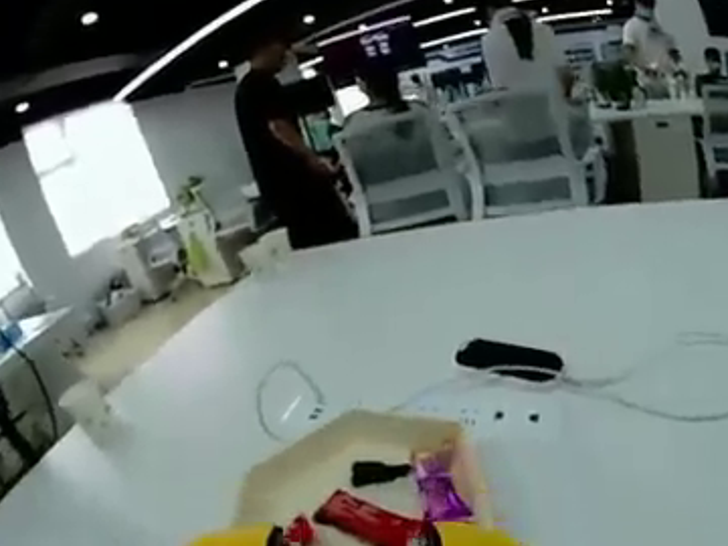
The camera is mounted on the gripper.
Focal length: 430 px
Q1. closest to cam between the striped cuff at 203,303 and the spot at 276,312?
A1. Not in the image

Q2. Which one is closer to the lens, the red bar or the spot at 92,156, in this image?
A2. The red bar

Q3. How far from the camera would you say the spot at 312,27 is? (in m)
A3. Approx. 5.22 m

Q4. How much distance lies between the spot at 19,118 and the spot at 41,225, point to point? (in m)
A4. Approx. 1.37 m

